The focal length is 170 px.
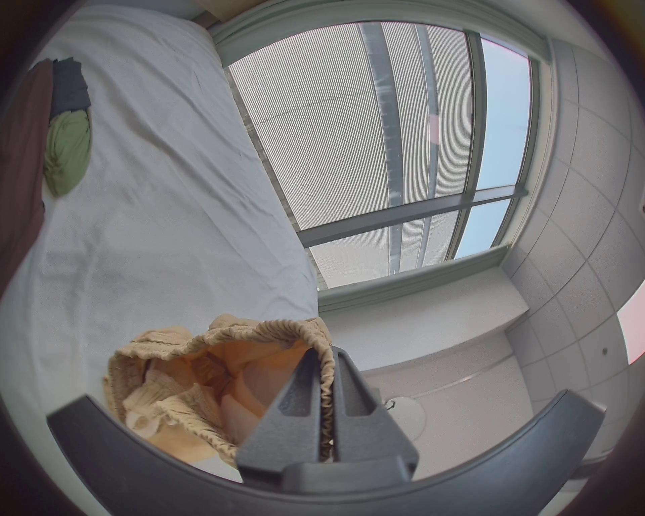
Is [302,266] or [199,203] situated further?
[302,266]

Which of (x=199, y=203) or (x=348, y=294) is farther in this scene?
(x=348, y=294)

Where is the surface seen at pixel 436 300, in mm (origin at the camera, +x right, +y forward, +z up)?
(1443, 1920, -529)

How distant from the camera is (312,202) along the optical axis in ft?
4.426

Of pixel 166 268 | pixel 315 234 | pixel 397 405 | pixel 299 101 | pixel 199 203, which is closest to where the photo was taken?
pixel 166 268

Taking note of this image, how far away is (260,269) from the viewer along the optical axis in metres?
0.663

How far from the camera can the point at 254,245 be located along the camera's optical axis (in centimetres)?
66.5

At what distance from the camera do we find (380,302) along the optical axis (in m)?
2.102

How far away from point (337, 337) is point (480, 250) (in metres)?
2.278

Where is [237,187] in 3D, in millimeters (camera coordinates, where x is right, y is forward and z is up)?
(-330, 608, 272)

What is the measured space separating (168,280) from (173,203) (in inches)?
6.97

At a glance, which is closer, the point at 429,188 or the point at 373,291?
the point at 429,188

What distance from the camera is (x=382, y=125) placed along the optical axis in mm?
949

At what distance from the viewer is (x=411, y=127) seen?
0.956m

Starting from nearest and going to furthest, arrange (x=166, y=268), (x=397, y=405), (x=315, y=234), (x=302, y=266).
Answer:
(x=166, y=268) → (x=302, y=266) → (x=315, y=234) → (x=397, y=405)

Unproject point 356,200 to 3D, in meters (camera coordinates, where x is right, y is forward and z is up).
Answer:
(0.284, 1.377, 0.475)

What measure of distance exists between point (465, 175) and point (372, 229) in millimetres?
1057

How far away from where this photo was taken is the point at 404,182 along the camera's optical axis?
1.278 m

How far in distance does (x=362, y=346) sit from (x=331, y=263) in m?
1.035

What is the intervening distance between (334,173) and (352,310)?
1.614m

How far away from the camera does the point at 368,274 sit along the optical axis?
6.118 ft

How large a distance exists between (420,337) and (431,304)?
455mm

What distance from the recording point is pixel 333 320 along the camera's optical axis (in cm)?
210.2
